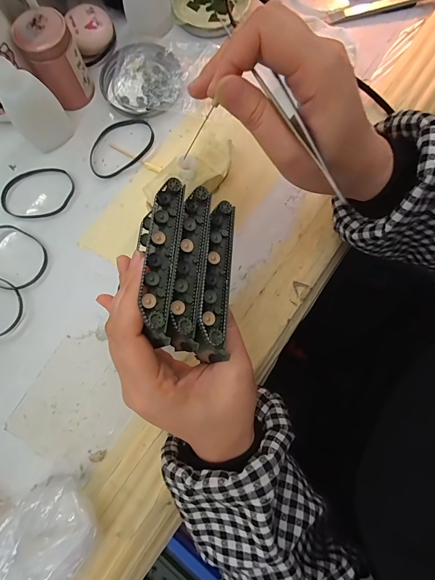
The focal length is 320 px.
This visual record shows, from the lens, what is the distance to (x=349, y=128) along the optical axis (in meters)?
0.191

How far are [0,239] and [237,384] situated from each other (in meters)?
0.254

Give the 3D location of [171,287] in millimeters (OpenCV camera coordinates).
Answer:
(-26, -2, 181)

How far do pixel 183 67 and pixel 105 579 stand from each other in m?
0.442

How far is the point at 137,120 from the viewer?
0.318 m

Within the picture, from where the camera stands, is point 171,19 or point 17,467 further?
point 171,19

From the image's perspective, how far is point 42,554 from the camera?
20.5cm

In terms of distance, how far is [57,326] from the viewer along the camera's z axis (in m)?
0.280

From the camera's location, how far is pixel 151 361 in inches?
6.96

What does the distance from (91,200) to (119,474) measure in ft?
0.784

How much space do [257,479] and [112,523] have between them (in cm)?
13.3

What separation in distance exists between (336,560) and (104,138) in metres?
0.409

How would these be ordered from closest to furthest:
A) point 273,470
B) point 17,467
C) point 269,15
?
point 269,15, point 273,470, point 17,467

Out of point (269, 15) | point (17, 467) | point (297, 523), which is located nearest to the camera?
point (269, 15)

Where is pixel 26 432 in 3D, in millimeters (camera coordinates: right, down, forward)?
(-159, 118, 263)

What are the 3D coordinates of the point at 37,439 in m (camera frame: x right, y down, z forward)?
(-0.149, 0.123, 0.262)

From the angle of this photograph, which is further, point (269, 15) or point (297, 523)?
point (297, 523)

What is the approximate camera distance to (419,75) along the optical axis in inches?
12.48

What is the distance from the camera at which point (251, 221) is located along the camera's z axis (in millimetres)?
299

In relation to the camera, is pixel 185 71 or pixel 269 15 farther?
pixel 185 71

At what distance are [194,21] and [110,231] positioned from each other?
9.37 inches

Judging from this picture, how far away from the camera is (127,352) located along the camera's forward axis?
171mm

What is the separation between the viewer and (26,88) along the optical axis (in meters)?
0.261
